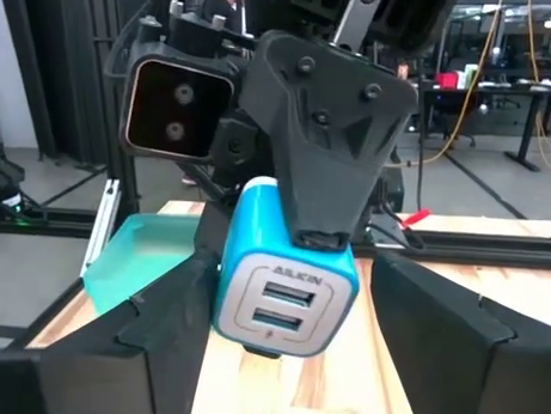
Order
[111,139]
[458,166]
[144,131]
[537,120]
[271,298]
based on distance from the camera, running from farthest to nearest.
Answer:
[537,120] → [458,166] → [111,139] → [144,131] → [271,298]

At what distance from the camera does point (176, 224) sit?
1.889ft

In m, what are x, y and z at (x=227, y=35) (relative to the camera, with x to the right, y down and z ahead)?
(-0.022, -0.078, 0.174)

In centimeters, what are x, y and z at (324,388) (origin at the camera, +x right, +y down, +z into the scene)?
(4.6, 17.2, 37.1)

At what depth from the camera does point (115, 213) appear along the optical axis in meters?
0.586

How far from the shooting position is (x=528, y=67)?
4016 millimetres

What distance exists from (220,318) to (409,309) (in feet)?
0.147

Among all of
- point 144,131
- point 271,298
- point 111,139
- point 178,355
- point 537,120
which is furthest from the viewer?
point 537,120

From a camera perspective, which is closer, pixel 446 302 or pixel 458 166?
pixel 446 302

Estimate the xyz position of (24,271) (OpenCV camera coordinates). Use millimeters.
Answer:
(-1439, 366, 2170)

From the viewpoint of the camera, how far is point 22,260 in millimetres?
2267

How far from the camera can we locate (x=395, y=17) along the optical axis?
0.146 m

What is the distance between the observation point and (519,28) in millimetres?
3918

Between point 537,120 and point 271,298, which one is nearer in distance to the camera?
point 271,298

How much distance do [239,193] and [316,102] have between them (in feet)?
0.204

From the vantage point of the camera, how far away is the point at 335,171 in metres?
0.111

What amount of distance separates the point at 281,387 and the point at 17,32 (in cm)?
419.0

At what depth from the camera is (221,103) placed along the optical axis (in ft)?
0.578

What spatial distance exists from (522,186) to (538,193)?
0.189m

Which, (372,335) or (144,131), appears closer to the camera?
(144,131)

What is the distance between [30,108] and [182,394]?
436.6cm

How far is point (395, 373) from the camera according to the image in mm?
389

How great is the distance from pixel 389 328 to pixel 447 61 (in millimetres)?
4512
